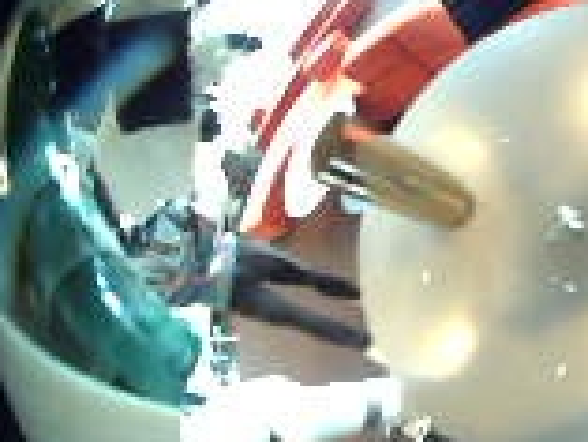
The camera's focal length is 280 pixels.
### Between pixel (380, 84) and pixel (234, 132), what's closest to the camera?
pixel (380, 84)

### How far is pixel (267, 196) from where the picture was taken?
2.93 meters

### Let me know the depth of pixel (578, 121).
0.25 meters

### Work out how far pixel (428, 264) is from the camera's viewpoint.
0.49 meters

